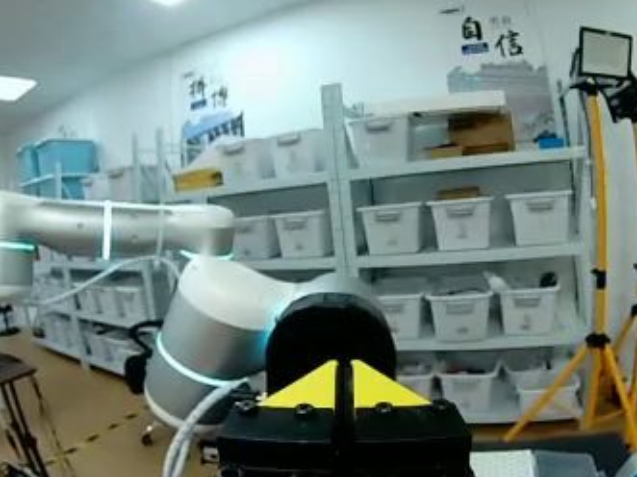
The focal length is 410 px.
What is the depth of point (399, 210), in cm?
182.7
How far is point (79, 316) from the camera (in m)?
2.810
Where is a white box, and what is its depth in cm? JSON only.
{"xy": [460, 220], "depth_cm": 174.3}
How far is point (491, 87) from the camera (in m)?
2.130
